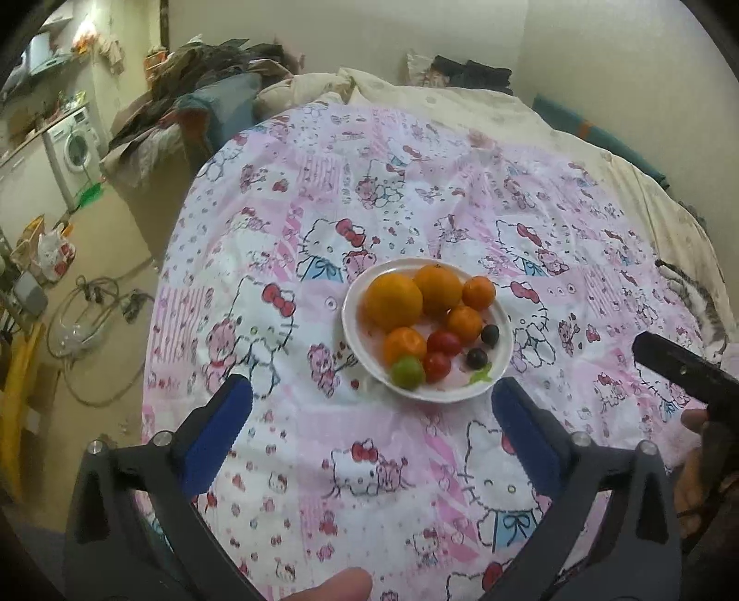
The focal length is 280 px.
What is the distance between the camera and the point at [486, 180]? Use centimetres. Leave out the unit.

54.5

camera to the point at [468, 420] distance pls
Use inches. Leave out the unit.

10.1

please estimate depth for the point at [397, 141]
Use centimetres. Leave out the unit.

61.2

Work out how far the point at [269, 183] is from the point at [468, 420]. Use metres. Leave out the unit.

0.452

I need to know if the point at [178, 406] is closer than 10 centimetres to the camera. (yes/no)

no

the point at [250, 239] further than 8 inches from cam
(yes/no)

yes

